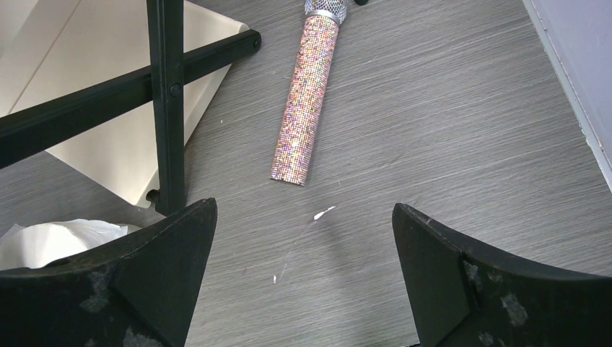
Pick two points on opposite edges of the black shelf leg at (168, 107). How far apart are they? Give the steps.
Real size ≈ 2.4 cm
Endpoints: (153, 107), (182, 107)
Apparent size = 182 - 153 = 29 px
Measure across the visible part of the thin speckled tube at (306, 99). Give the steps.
Real size ≈ 3.7 cm
Endpoints: (288, 95), (322, 103)
Apparent size = sqrt((322 - 288)^2 + (103 - 95)^2) = 35 px
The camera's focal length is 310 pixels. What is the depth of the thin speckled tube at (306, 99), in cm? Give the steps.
Depth = focal length * real size / apparent size = 310 * 3.7 / 35 = 32.8 cm
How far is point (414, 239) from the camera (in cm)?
12.0
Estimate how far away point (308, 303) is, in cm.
33.3
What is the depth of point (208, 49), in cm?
30.2
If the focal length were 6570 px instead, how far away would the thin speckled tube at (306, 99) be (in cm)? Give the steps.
Depth = focal length * real size / apparent size = 6570 * 3.7 / 35 = 694.5 cm
